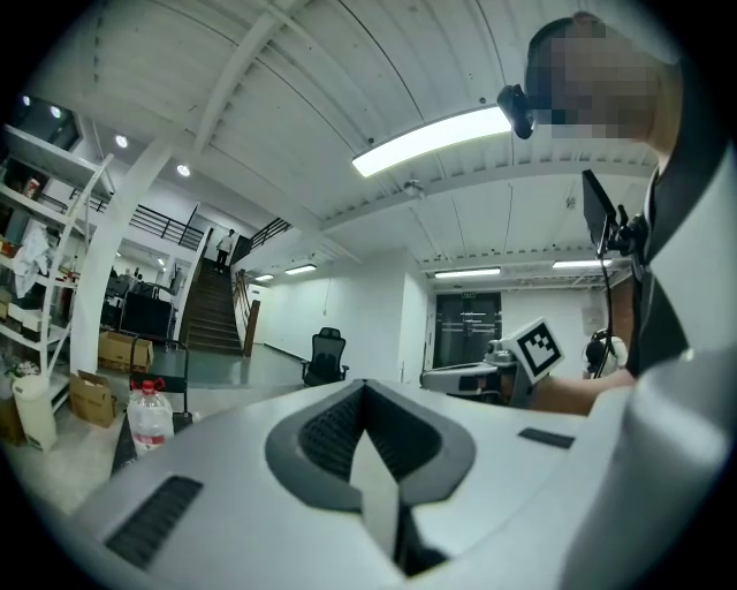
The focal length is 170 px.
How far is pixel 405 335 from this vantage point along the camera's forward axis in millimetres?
3088

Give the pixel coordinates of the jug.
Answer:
(146, 418)

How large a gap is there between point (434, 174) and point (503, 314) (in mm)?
4313

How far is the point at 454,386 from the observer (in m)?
0.204

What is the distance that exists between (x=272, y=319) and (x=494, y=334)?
22.388ft

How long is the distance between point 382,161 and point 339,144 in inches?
25.20

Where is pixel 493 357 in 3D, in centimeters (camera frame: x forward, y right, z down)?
(22.0, 19.3, 9.3)

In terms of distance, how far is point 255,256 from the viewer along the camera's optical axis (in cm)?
466.2

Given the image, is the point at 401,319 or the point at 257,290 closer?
the point at 401,319

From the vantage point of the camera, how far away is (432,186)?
5.617ft

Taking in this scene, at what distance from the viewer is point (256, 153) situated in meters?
1.477

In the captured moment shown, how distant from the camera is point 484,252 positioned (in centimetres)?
293.4

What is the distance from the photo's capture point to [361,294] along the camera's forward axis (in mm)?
3570

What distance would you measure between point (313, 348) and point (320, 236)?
6.004 feet

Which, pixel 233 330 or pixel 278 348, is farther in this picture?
pixel 278 348

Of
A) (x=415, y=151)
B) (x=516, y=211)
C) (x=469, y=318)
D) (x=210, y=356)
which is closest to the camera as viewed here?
(x=415, y=151)

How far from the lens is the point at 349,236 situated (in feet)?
10.182

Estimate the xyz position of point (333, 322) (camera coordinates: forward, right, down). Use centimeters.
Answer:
(383.5, -71.0, 57.6)
